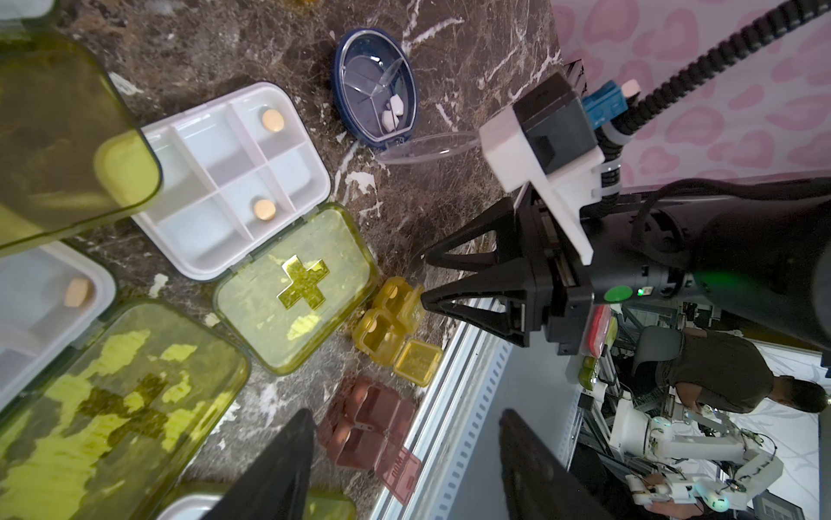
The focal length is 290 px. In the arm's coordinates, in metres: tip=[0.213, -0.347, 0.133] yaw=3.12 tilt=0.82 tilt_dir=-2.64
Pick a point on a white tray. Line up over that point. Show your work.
White tray: pixel (230, 180)
Going straight down, the gripper lands at: (273, 331)
Error right in the image: about -0.023 m
Error up in the image: about 0.083 m
Image right, in the arm's axes = (cos(yaw), sin(yaw)) = (cos(3.12), sin(3.12)) = (-1.000, 0.022)
Image up, in the arm's axes = (-sin(yaw), cos(yaw)) = (-0.022, -1.000)
Move = error right * image right + error up * image up = -0.023 * (-1.000, 0.022) + 0.083 * (-0.022, -1.000) = (0.021, -0.084) m
Target = tip + move = (0.213, -0.347) + (0.021, -0.084) = (0.234, -0.431) m
Length of the move = sqrt(0.021^2 + (-0.084)^2) = 0.087 m
Lined up already (within 0.02 m)? 0.087 >= 0.02, so no
